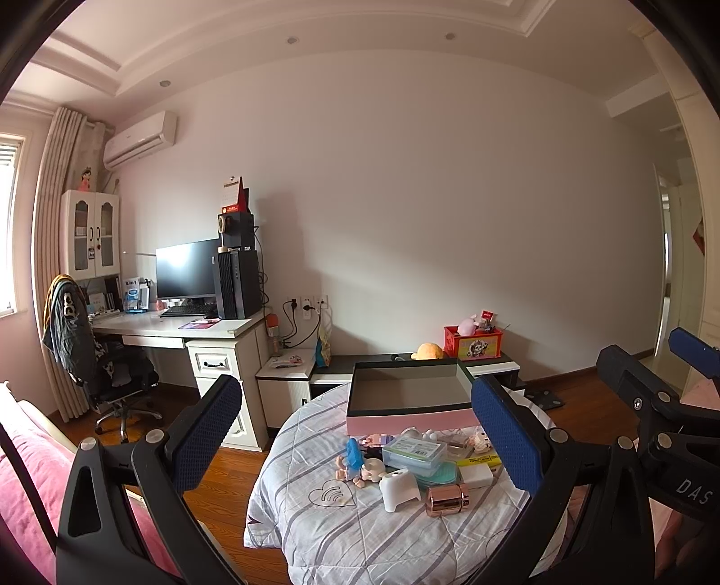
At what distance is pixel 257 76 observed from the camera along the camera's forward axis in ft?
4.936

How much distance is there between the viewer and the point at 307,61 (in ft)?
4.856

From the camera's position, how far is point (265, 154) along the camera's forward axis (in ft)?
5.241

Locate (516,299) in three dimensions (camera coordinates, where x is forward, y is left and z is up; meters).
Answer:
(1.663, -1.111, -0.022)

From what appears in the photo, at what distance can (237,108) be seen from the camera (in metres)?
1.549

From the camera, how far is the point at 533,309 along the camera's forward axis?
1.666 meters

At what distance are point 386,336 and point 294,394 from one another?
0.672 metres

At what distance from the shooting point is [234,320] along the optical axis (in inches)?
54.49

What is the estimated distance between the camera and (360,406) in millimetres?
568

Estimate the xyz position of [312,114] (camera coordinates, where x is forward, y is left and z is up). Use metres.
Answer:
(1.551, 0.281, 1.221)

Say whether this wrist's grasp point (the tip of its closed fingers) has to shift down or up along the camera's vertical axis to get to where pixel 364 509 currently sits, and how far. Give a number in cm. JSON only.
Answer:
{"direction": "down", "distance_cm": 25.9}

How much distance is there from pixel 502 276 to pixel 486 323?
335 mm

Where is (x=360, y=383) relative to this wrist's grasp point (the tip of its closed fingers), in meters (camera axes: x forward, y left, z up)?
(0.565, -0.017, -0.189)

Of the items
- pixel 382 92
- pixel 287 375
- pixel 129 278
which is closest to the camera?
pixel 287 375

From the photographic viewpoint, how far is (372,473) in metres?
0.353

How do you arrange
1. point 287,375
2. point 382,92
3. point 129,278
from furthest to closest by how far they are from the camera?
1. point 129,278
2. point 382,92
3. point 287,375

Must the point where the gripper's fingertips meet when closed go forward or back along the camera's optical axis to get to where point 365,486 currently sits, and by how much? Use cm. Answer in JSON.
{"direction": "forward", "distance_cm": 22.2}

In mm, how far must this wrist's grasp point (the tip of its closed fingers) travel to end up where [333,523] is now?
305

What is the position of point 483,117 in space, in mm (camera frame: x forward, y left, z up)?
(1505, -912, 1266)

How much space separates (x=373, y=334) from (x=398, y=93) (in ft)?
5.409

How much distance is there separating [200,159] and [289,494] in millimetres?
2081

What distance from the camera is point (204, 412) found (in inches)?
3.12

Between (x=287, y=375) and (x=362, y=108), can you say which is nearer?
(x=287, y=375)

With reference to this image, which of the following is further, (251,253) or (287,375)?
(251,253)

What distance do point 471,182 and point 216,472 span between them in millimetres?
2274

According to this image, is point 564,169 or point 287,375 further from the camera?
point 564,169

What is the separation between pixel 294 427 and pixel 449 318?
1.397 m
